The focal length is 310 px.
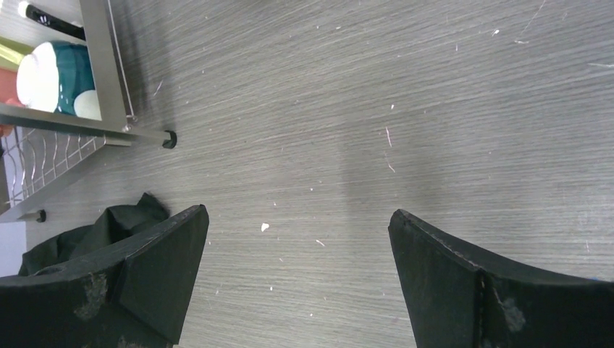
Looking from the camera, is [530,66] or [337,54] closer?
[530,66]

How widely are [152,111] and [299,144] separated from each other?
232 mm

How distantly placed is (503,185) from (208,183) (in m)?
0.290

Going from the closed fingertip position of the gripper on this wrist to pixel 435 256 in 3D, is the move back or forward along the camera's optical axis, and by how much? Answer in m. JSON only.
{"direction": "back", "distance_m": 0.050}

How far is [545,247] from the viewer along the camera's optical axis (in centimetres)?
20.8

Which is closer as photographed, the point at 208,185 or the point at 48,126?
the point at 48,126

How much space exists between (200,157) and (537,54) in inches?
12.92

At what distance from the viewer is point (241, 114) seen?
0.338 metres

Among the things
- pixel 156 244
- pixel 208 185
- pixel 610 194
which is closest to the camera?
pixel 156 244

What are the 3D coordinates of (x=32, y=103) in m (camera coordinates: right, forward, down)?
(-0.299, 0.341, -0.082)

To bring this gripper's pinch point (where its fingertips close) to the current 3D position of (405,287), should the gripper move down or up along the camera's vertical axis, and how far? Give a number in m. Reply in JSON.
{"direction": "down", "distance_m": 0.027}

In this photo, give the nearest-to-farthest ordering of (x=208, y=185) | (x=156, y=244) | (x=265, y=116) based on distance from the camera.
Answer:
(x=156, y=244)
(x=265, y=116)
(x=208, y=185)

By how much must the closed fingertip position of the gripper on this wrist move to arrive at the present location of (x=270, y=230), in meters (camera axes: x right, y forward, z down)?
(-0.031, 0.170, 0.035)

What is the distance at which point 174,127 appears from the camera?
391mm

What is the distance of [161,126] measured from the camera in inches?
15.90

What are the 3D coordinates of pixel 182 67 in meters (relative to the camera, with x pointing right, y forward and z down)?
(-0.149, 0.384, -0.136)

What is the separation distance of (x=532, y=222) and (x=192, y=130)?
345mm

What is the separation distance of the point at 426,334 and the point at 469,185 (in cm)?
15.5

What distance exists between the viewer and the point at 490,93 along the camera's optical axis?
0.224m

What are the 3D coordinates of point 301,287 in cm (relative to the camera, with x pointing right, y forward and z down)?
(-0.2, 30.1, 10.5)

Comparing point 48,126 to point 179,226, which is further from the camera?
point 48,126

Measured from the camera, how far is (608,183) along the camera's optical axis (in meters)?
0.193

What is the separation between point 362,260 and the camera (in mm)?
271

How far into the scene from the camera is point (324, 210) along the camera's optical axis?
0.949 feet

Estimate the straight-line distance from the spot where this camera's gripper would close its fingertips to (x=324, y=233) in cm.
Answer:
14.5

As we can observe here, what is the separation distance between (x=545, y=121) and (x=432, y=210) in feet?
0.313

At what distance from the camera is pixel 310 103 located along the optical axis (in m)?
0.296
